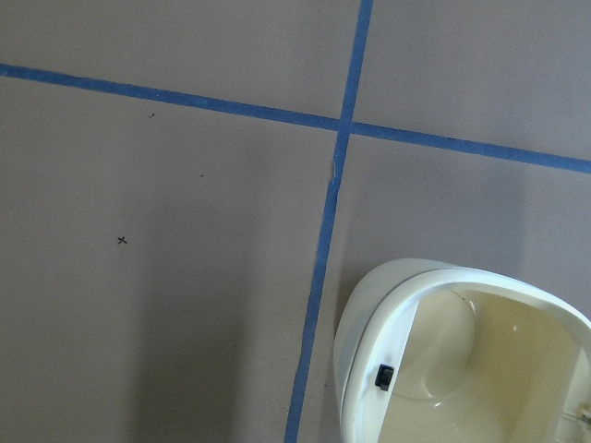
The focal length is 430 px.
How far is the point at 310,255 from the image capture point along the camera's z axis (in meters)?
0.358

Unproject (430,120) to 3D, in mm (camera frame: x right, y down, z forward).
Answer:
(112, -83, 357)

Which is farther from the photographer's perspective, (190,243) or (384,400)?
(190,243)

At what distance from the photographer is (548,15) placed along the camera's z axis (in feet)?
1.174

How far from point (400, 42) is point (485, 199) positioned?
0.150m

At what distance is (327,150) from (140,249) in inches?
6.97

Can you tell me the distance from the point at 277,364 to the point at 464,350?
0.510 ft

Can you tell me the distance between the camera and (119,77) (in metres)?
0.358

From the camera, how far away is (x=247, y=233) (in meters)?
0.358

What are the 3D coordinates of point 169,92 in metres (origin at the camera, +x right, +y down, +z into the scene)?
(-0.107, -0.107, 0.357)

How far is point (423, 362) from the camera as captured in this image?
1.155ft

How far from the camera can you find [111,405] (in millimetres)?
359

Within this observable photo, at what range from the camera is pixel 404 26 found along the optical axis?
358 millimetres

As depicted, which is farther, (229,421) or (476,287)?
(229,421)

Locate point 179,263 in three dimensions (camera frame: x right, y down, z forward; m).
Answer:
(-0.098, 0.036, 0.358)

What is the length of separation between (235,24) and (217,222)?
167 mm

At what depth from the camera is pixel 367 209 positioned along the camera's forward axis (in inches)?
14.09

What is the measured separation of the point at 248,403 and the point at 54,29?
0.355m

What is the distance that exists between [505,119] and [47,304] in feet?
1.360

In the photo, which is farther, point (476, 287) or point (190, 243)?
point (190, 243)

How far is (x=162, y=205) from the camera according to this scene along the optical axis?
1.175 feet
